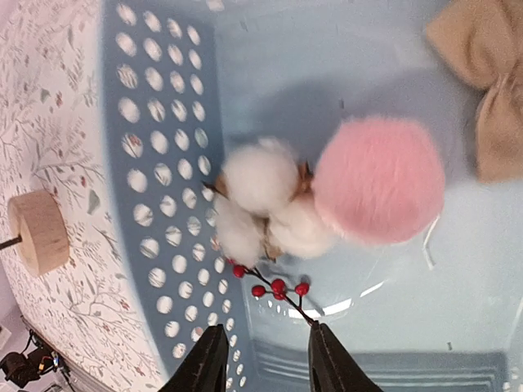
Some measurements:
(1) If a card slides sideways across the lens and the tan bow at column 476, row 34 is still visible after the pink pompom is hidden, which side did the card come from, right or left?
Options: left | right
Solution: left
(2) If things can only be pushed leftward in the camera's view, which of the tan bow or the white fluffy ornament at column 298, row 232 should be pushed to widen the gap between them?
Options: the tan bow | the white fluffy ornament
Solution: the white fluffy ornament
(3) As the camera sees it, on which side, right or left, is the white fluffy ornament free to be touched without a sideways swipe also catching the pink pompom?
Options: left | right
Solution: left
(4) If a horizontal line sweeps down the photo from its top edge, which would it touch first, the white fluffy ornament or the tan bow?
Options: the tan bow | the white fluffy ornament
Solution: the tan bow
